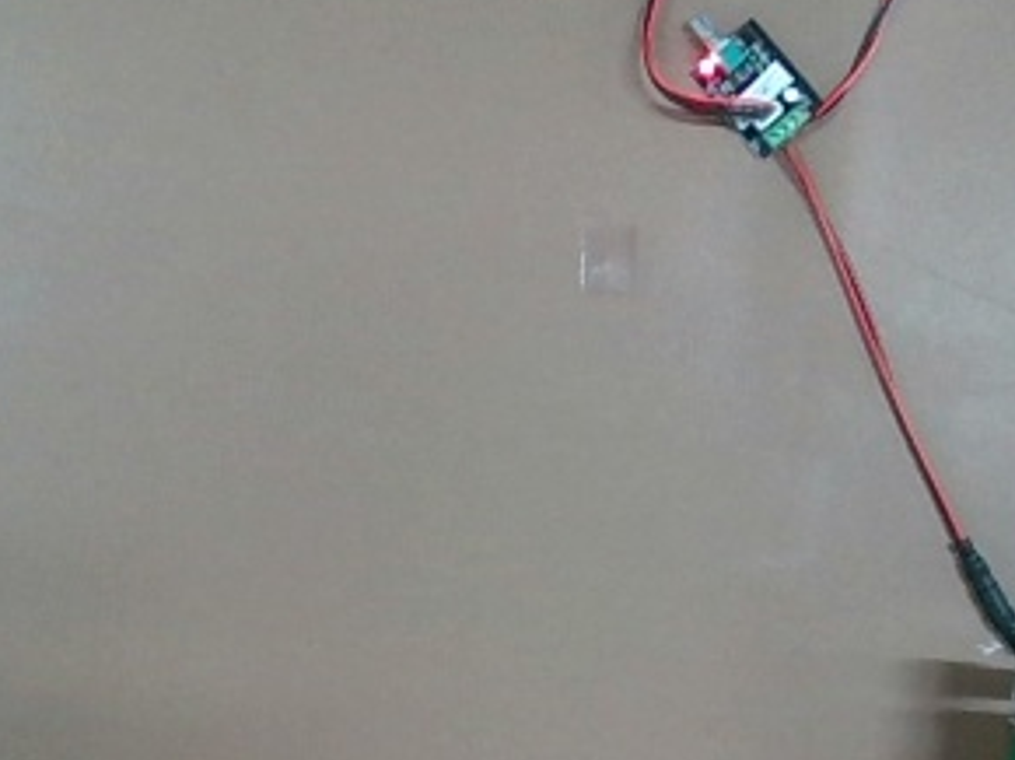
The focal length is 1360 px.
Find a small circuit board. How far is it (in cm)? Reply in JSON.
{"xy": [743, 68], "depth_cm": 57.7}
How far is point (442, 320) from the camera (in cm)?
58.9
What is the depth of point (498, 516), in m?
0.599
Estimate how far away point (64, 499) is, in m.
0.588
